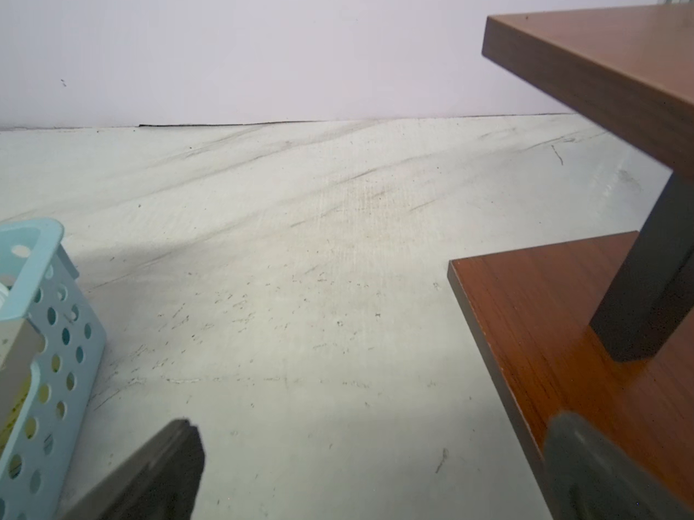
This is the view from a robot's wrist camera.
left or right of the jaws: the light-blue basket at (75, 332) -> left
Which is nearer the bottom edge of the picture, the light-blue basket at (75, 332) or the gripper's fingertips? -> the gripper's fingertips
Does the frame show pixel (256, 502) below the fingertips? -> yes
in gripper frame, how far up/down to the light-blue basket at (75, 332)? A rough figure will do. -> down by 5 cm
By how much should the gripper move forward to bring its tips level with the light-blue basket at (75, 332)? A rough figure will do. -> 9 cm
